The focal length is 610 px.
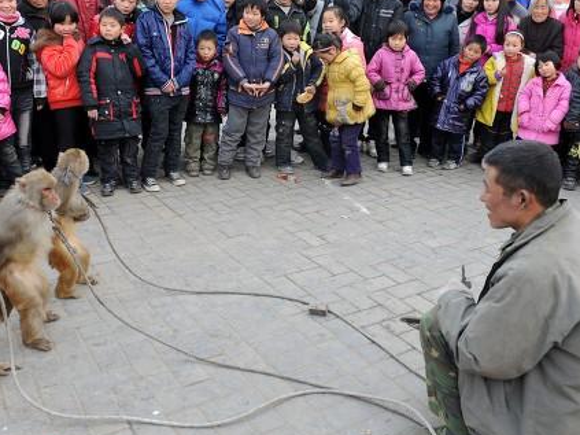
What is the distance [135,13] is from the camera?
6.67m

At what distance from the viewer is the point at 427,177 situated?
25.4ft

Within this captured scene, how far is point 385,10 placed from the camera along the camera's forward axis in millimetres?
7938

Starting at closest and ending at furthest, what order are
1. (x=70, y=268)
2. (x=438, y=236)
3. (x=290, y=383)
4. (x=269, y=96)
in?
(x=290, y=383), (x=70, y=268), (x=438, y=236), (x=269, y=96)

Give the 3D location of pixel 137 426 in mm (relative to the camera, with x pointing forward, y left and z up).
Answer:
(3215, 814, -1114)

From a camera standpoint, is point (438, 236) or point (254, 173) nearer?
point (438, 236)

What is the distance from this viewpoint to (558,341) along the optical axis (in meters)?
2.47

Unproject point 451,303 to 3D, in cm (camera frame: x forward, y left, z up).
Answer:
(284, -74, -40)

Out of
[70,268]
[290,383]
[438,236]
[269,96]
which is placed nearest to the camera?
[290,383]

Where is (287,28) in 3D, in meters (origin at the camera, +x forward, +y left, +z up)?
(7.09, 0.04, 2.21)

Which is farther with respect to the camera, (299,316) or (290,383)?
(299,316)

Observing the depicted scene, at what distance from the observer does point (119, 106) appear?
627 centimetres

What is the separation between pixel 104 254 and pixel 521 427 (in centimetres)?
368

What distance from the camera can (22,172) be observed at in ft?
21.1

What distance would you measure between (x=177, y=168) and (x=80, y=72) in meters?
1.57

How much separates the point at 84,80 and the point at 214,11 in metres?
1.88

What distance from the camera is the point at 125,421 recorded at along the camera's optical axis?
3235 mm

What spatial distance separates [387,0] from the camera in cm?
792

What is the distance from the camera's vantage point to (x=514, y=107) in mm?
7684

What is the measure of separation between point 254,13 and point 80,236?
313 centimetres

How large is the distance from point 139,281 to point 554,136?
536cm

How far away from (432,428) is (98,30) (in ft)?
18.1

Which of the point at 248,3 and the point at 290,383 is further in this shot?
the point at 248,3
